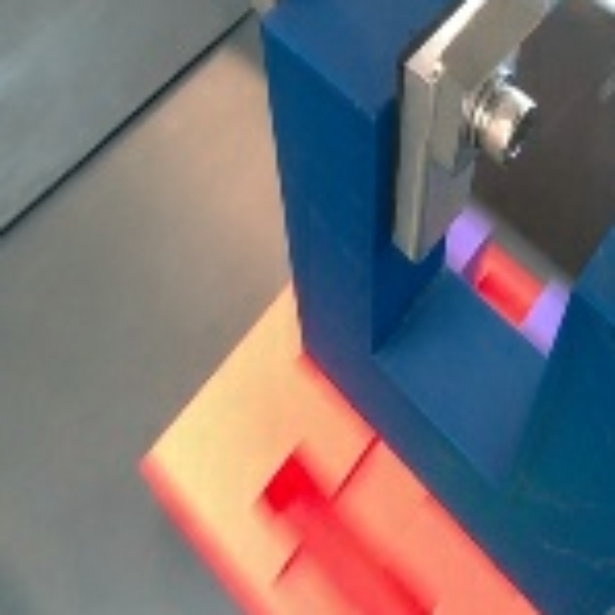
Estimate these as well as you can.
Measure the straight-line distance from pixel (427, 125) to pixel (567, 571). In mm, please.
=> 105 mm
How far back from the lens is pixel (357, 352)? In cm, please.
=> 19.4 cm
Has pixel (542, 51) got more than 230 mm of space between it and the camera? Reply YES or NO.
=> YES
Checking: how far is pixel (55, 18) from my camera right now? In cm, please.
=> 53.1 cm
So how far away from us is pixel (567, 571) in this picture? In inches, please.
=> 6.7 in
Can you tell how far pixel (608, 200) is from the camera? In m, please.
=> 0.453 m
